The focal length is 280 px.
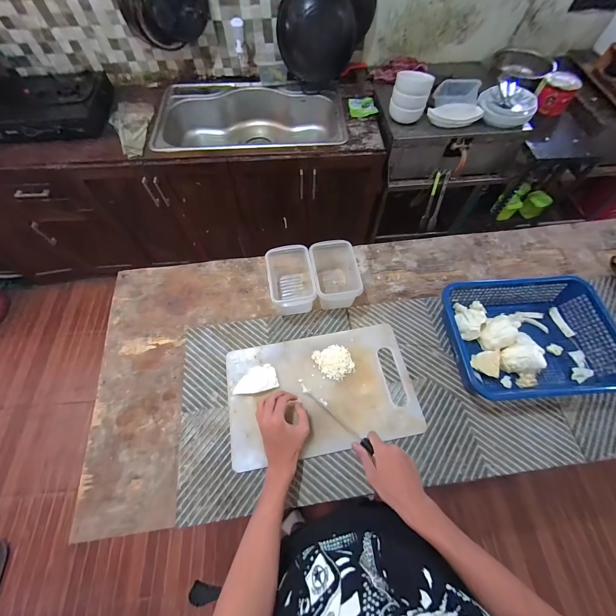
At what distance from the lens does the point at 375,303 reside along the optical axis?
724mm

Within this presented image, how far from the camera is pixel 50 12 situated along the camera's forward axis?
45.31 inches

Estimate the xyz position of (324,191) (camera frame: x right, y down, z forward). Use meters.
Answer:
(0.076, -0.538, 1.300)

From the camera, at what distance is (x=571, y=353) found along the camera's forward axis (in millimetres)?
647

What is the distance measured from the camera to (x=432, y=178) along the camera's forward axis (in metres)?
1.263

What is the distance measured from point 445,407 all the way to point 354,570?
36.6 centimetres

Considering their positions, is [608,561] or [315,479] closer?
[315,479]

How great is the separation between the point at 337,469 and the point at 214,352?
36.7cm

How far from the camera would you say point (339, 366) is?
62.9 cm

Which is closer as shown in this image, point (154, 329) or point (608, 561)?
point (154, 329)

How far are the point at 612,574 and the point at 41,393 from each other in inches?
112.62

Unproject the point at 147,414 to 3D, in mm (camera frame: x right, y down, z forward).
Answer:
(-350, 231, 617)

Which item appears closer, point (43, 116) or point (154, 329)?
point (154, 329)

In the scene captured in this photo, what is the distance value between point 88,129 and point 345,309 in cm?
144.5

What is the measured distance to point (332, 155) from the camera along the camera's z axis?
45.36 inches

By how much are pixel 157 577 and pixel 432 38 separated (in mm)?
2651

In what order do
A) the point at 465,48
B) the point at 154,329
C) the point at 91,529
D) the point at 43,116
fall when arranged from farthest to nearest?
the point at 465,48 > the point at 43,116 > the point at 154,329 > the point at 91,529

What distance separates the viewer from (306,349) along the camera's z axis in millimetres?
655

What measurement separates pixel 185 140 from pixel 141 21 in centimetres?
42.9

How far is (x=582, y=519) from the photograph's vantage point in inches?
51.24

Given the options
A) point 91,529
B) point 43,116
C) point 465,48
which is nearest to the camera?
point 91,529

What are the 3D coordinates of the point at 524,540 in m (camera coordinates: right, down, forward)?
(0.940, 1.009, 1.228)

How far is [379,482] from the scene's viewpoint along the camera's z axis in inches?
18.77
